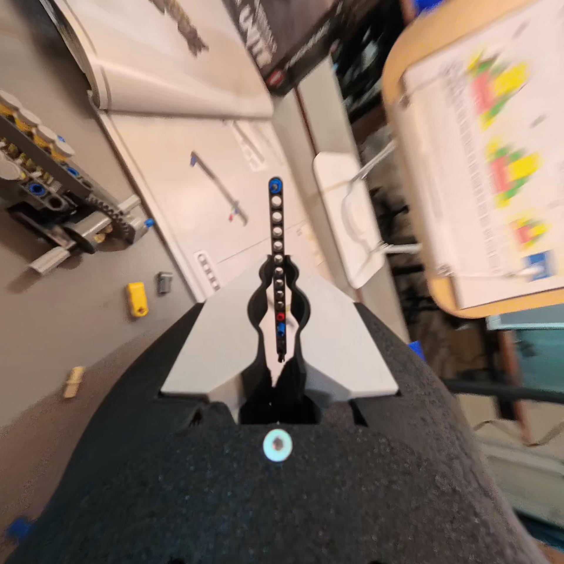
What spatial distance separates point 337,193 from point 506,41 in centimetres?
22.9

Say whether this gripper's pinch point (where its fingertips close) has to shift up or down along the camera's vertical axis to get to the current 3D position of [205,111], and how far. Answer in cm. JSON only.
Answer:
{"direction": "up", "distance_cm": 14.1}

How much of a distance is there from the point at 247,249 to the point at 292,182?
13.2cm

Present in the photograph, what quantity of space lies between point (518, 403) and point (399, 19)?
89.08 inches

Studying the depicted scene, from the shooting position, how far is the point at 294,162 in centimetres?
33.1

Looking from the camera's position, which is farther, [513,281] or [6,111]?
[513,281]

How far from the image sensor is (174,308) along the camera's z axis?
184 millimetres

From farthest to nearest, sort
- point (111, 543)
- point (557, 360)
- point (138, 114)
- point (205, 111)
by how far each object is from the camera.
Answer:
point (557, 360), point (205, 111), point (138, 114), point (111, 543)

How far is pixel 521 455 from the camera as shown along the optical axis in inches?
139.17

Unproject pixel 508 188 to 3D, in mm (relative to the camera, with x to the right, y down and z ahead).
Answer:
(252, -104, 263)

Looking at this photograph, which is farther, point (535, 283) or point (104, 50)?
point (535, 283)

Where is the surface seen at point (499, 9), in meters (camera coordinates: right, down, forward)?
(0.215, -0.269, 0.234)

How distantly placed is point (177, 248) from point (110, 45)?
5.35 inches

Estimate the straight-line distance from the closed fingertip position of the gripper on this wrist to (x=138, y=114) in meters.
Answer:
0.161

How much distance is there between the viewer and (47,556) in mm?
38

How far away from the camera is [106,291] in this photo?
15.5 cm

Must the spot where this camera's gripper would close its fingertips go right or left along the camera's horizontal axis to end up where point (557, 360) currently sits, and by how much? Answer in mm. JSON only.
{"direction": "right", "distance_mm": 3605}

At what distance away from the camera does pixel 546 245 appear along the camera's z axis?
0.872 feet

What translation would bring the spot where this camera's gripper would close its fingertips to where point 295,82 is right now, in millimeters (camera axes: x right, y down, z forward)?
(19, -248, 160)

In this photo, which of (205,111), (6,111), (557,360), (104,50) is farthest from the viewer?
(557,360)

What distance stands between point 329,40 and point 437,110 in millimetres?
143

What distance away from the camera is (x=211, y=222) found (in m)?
0.216

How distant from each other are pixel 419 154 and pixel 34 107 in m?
0.334

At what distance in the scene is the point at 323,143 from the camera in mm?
398

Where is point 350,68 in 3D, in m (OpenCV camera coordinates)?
(0.526, -1.629, 1.808)

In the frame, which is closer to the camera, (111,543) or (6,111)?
(111,543)

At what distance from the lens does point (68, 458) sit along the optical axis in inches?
5.12
